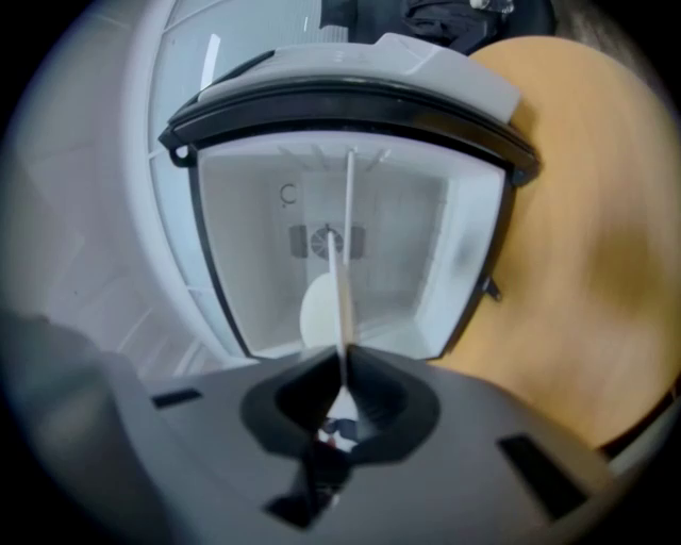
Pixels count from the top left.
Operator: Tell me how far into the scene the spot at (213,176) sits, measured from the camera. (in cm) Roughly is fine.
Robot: Somewhere near 16 centimetres.
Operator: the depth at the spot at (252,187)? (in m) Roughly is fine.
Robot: That's 0.26 metres.
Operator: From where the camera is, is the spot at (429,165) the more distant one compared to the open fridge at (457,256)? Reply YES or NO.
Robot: NO
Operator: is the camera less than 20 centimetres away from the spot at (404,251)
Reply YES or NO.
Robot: NO
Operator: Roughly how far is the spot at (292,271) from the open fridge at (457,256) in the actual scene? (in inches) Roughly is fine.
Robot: The distance is about 15 inches.
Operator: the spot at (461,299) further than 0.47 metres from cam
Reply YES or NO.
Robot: NO
